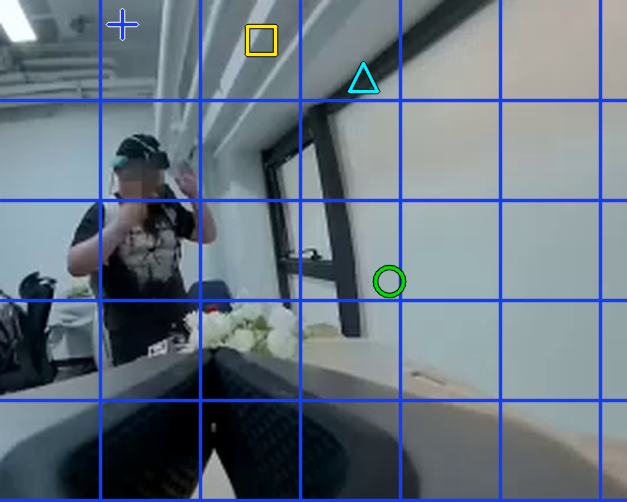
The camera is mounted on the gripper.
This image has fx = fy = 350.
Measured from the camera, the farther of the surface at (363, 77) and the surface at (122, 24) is the surface at (122, 24).
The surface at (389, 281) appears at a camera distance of 1.6 m.
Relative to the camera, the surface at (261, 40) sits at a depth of 1.3 m.
